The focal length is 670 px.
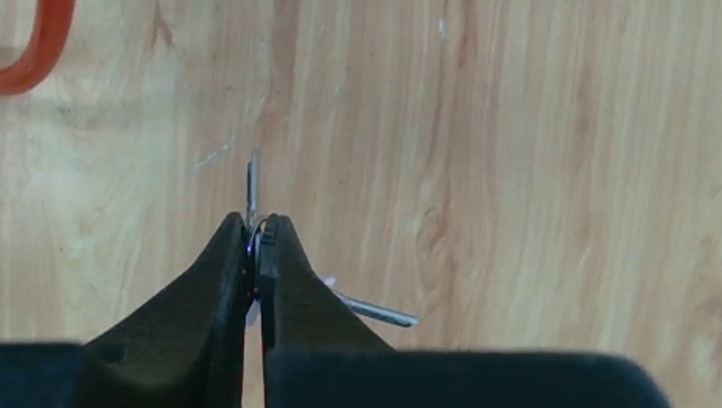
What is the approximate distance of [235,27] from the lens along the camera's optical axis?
1.106 feet

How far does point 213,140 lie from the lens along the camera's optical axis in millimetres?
346

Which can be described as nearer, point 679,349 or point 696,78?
point 696,78

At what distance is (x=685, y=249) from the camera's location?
0.43 metres

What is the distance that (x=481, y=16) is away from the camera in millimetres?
368

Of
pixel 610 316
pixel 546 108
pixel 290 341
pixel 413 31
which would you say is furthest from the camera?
pixel 610 316

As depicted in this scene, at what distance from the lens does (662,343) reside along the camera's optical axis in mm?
437

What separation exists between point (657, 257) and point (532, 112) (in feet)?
0.40

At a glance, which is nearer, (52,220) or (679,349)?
(52,220)

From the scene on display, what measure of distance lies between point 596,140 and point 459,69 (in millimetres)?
93

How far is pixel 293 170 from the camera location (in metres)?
0.36

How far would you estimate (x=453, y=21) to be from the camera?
36.5 cm

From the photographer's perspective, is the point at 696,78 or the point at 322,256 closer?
the point at 322,256

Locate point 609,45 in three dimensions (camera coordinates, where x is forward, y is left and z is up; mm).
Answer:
(389, -140, 90)

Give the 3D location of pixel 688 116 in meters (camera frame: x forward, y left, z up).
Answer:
(0.410, -0.190, 0.053)

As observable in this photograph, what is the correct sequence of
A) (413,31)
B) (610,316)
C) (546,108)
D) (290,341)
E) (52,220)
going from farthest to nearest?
(610,316) > (546,108) > (413,31) > (52,220) > (290,341)

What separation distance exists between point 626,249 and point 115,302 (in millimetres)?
295

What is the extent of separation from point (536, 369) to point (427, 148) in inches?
13.50

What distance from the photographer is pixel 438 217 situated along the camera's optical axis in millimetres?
385

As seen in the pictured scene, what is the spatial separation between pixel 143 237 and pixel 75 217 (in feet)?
0.12

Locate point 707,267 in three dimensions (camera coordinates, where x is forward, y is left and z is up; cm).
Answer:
(43.4, -20.8, -3.7)

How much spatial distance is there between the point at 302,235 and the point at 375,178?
0.05 metres

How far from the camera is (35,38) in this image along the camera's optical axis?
0.993ft
